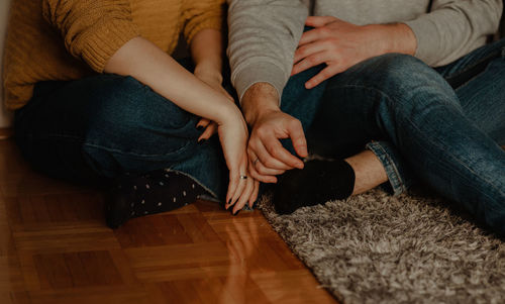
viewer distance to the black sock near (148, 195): 1.5 meters
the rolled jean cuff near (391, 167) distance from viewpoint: 1.6 meters
